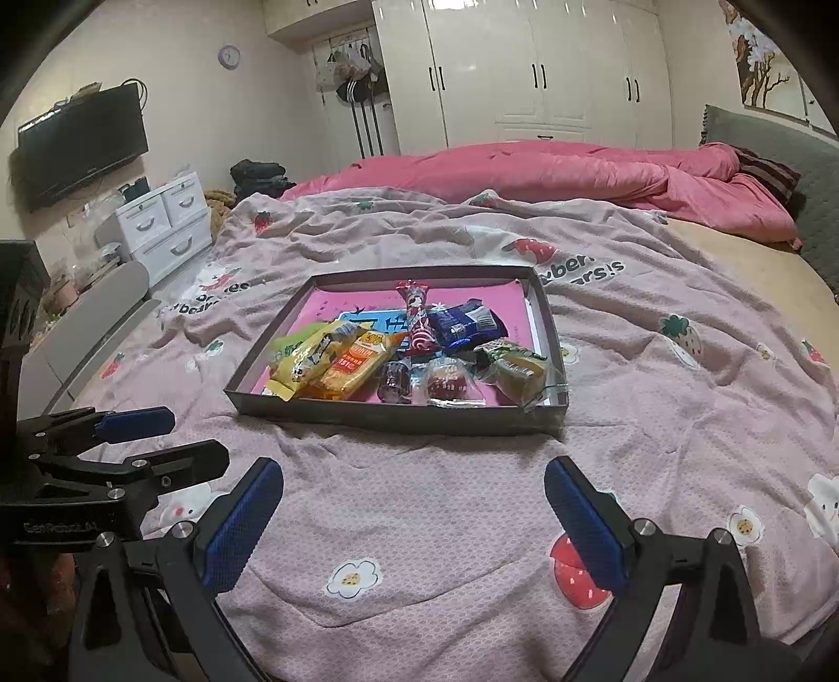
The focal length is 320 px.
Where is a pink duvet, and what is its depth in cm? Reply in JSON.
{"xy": [551, 169], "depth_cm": 65.0}
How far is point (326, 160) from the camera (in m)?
2.885
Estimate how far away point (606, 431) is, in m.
0.207
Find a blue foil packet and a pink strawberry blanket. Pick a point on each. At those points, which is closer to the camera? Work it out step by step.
Blue foil packet: at (461, 328), depth ≈ 28.8 cm
Pink strawberry blanket: at (403, 557), depth ≈ 17.6 cm
Compare the depths: 17.6 < 28.8
Answer: pink strawberry blanket
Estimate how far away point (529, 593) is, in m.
0.137
